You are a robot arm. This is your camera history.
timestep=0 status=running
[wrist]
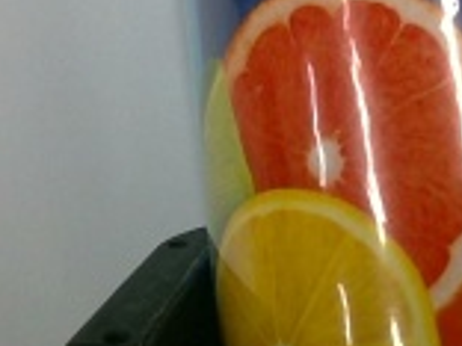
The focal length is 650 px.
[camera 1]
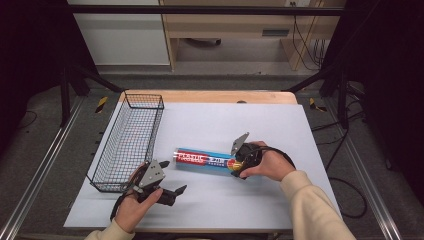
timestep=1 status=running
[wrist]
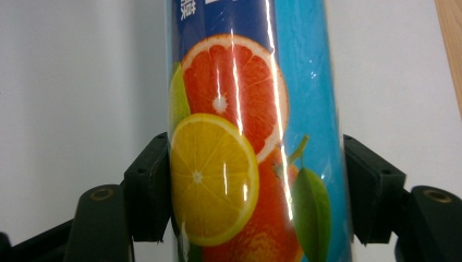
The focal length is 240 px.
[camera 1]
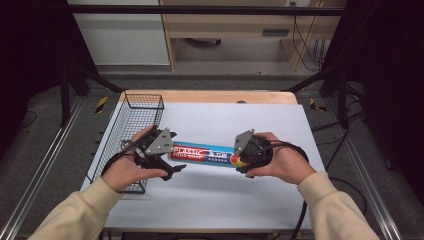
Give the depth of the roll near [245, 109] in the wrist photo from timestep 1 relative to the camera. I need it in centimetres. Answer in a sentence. The roll near [245, 109] in the wrist photo from timestep 1 has a depth from the camera of 6.7cm.
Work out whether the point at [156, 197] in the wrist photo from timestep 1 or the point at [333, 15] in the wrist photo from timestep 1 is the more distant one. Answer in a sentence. Of the pair the point at [156, 197] in the wrist photo from timestep 1 and the point at [333, 15] in the wrist photo from timestep 1, the one farther out is the point at [333, 15] in the wrist photo from timestep 1.
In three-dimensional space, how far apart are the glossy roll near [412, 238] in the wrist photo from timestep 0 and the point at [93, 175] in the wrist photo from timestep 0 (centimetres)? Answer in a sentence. A straight line from the glossy roll near [412, 238] in the wrist photo from timestep 0 to the point at [93, 175] in the wrist photo from timestep 0 would be 7.1cm long.
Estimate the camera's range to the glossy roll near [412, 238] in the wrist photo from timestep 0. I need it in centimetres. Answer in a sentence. Measured from the camera, the glossy roll near [412, 238] in the wrist photo from timestep 0 is 6.1cm away.
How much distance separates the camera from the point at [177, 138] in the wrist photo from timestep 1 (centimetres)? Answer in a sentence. From where the picture was taken, the point at [177, 138] in the wrist photo from timestep 1 is about 7.3cm away.
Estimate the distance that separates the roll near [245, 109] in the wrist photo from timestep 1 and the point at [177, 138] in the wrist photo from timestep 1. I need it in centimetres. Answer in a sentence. The segment joining the roll near [245, 109] in the wrist photo from timestep 1 and the point at [177, 138] in the wrist photo from timestep 1 has a length of 2.3cm.
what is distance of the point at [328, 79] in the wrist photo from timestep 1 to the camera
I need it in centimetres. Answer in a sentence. The point at [328, 79] in the wrist photo from timestep 1 appears at a camera distance of 7.3cm.
